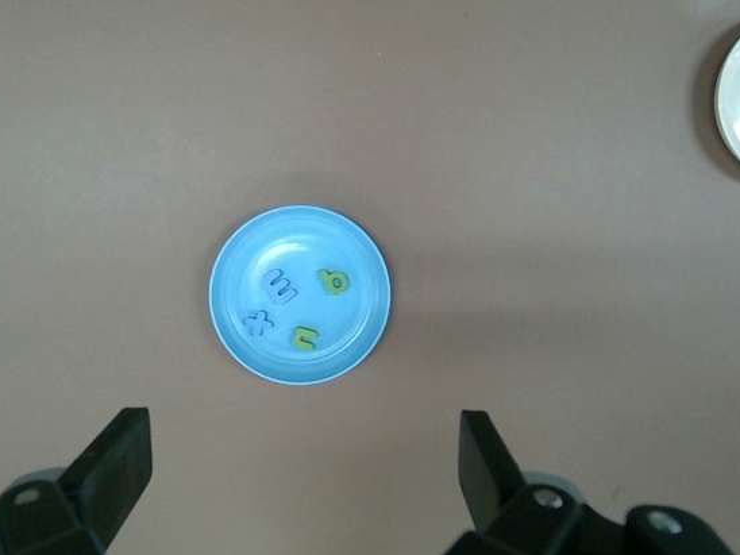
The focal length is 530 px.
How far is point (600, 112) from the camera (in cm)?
61.1
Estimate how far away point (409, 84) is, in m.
0.596
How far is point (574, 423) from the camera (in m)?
0.630
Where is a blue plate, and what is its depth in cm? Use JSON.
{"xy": [299, 277], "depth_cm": 59.6}
